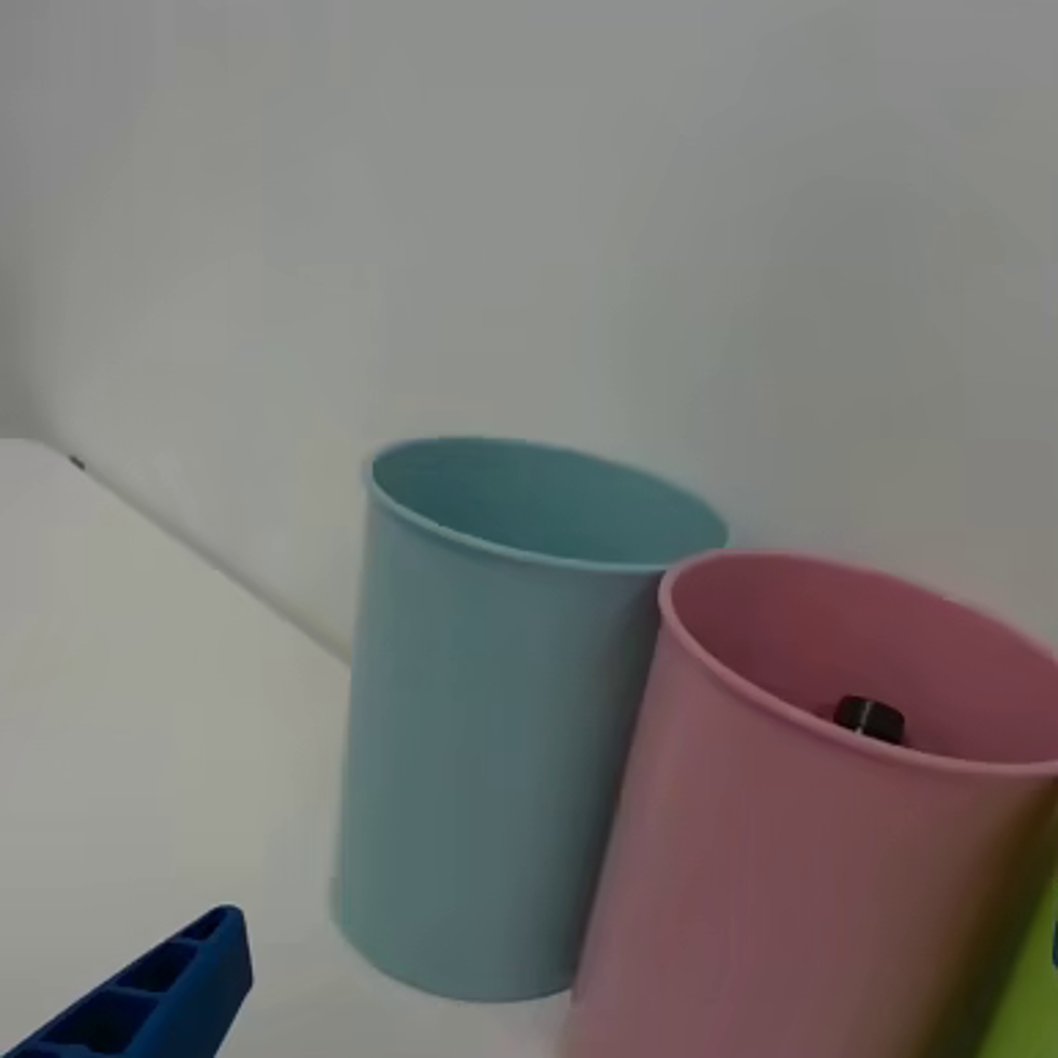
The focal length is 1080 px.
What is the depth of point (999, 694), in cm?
43.7
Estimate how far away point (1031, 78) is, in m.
0.412
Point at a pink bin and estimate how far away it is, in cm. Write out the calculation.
Position in the image: (768, 946)
Opposite edges: (619, 805), (963, 981)
Span in the image = sqrt((963 - 619)**2 + (981 - 805)**2) = 386 px
True span ~ 14.0 cm
Distance from the camera = focal length * true span / span in the image = 1080 * 14.0 / 386 = 39.2 cm
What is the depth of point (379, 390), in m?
0.693
